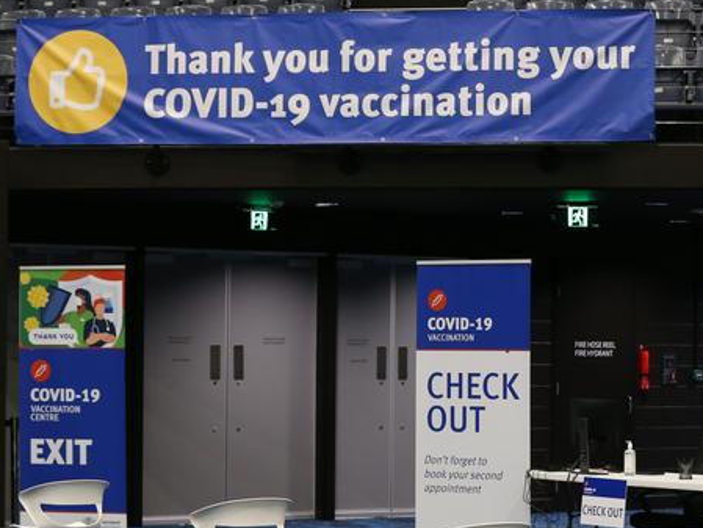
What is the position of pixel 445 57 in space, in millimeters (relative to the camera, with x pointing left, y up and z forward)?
(-698, 1536, 11752)

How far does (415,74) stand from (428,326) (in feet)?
8.79

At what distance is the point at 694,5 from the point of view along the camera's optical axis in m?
14.4

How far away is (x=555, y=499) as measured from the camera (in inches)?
599

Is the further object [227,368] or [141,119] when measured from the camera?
[227,368]

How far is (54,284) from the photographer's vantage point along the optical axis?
10.7 m

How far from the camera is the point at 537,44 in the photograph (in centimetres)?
1167

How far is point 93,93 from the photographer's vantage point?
478 inches

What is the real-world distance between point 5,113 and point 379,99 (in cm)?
331

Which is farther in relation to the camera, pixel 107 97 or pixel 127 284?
pixel 127 284

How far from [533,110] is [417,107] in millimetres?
858

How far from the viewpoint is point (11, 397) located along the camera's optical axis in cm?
1414

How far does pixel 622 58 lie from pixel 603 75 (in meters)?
0.18

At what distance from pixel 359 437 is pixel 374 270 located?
5.28 feet

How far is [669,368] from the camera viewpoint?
15677 mm

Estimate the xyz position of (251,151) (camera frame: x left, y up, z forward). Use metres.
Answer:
(0.77, 0.86, 12.13)

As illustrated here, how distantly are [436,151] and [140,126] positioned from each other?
2259mm

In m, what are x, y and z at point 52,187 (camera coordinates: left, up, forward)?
(2.32, 0.60, 12.29)

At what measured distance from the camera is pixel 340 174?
12111 mm

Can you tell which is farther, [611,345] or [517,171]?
[611,345]

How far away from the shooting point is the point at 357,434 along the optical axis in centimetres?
1507
